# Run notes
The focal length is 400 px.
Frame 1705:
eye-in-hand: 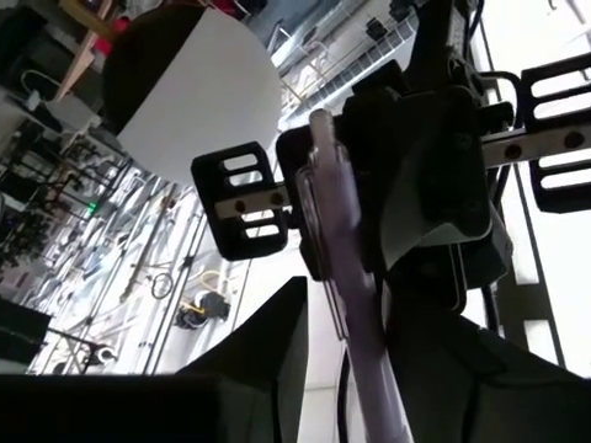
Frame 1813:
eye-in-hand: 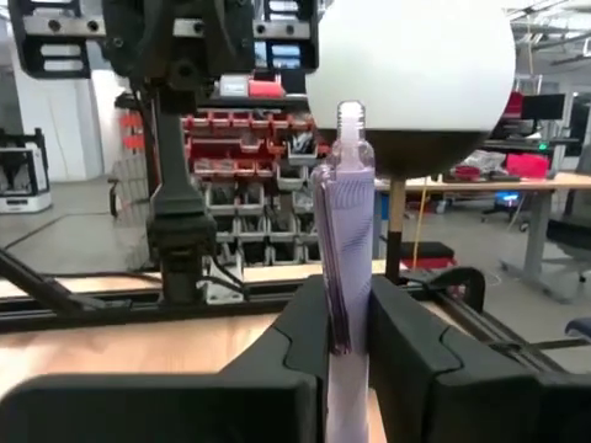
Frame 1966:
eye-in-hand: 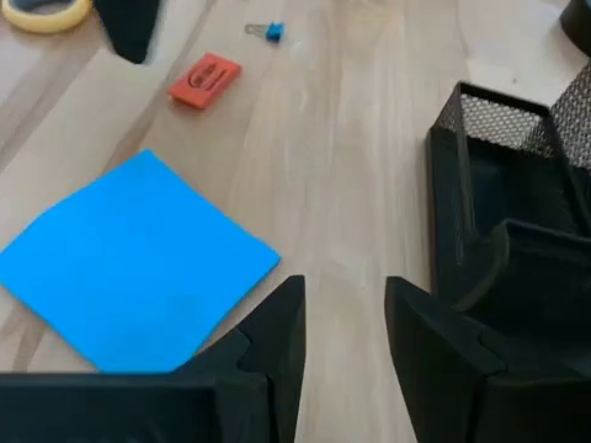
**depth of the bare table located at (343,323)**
The depth is 0.16 m.

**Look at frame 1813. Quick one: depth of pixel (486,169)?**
Approximately 2.44 m.

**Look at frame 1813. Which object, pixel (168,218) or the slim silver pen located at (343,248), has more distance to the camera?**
Pixel (168,218), it's more distant.

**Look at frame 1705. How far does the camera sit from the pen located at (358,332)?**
Roughly 0.11 m from the viewpoint.

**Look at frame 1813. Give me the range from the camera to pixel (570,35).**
4.67 m, roughly.

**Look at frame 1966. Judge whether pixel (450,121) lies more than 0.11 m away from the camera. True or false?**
True

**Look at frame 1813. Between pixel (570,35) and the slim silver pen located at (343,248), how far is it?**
Straight line: 6.09 m.

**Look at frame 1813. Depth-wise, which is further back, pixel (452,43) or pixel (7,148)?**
Pixel (7,148), by depth.

